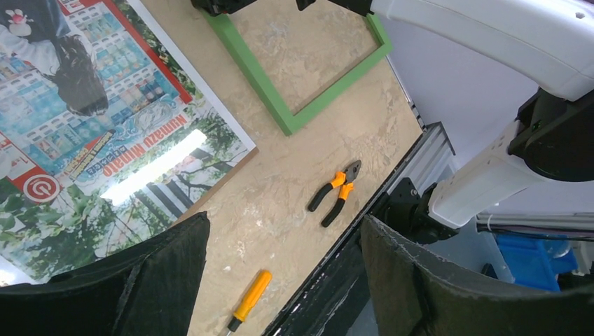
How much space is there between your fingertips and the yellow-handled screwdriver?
30.7 cm
